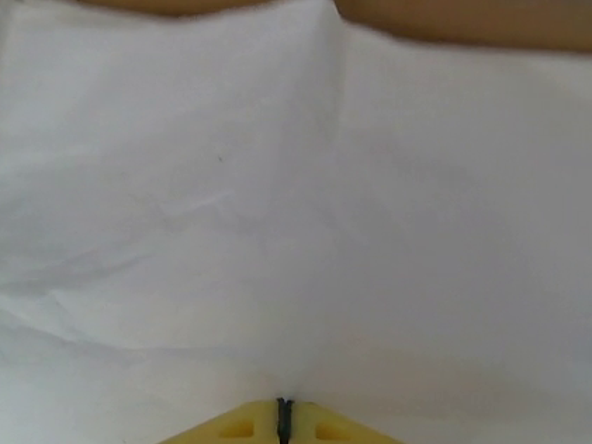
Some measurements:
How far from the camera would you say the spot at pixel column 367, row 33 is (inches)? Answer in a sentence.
The z-distance from the camera to the spot at pixel column 367, row 33 is 6.9 in.
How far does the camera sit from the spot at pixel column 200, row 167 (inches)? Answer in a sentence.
The depth of the spot at pixel column 200, row 167 is 6.3 in.
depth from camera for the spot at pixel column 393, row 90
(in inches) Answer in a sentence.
Looking through the camera, the spot at pixel column 393, row 90 is about 6.6 in away.
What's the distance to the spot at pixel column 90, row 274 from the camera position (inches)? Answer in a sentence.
In this image, the depth of the spot at pixel column 90, row 274 is roughly 5.5 in.
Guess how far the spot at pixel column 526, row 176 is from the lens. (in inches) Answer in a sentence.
The depth of the spot at pixel column 526, row 176 is 6.3 in.
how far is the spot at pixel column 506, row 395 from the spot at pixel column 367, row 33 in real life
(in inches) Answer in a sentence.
distance from the spot at pixel column 367, row 33 to the spot at pixel column 506, row 395 is roughly 4.5 in
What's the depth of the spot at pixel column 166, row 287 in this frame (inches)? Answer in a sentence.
The spot at pixel column 166, row 287 lies at roughly 5.5 in from the camera.
